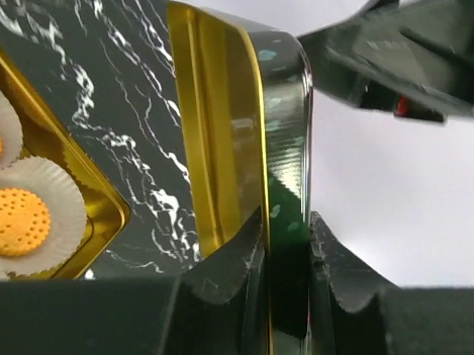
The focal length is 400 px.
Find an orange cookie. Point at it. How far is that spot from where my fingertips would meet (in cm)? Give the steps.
Where the fingertips would meet: at (289, 215), depth ≈ 14.9 cm
Orange cookie: at (11, 218), depth ≈ 26.9 cm
Ahead = object depth - fingertip depth = 26.9 - 14.9 = 12.0 cm
Right of the fingertips ≈ -19.3 cm
Down from the fingertips ≈ 1.8 cm
Distance = √(ahead² + right² + down²) = √(12.0² + (-19.3)² + 1.8²) = 22.8 cm
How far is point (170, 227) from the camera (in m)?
0.423
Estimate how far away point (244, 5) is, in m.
0.607
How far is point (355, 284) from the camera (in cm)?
7.7
